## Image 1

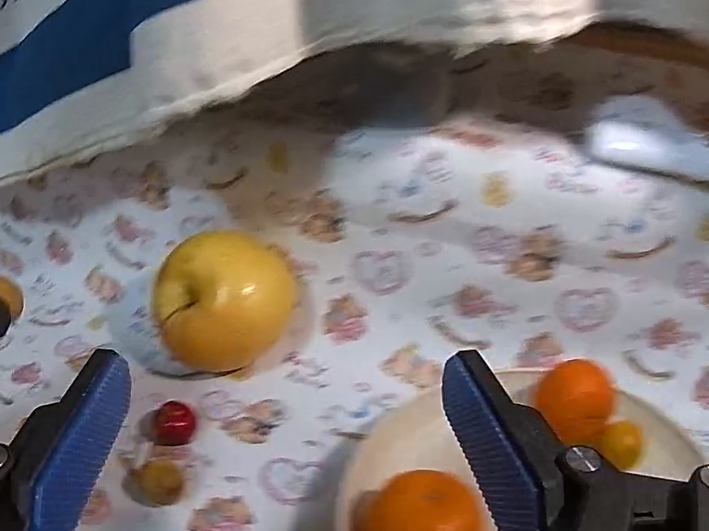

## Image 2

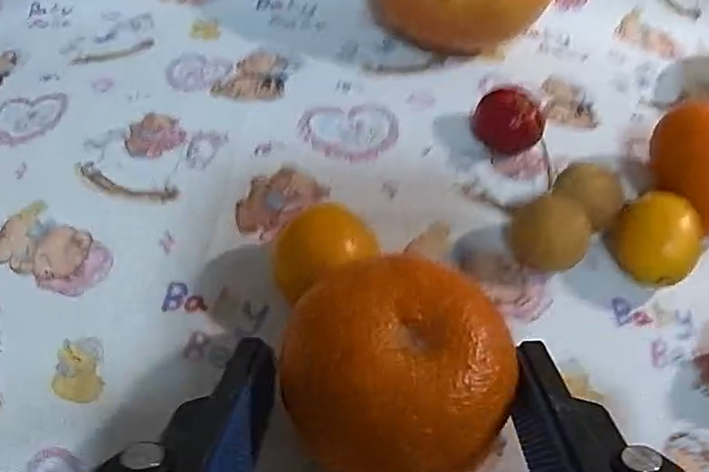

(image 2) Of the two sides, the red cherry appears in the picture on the right.
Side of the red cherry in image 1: left.
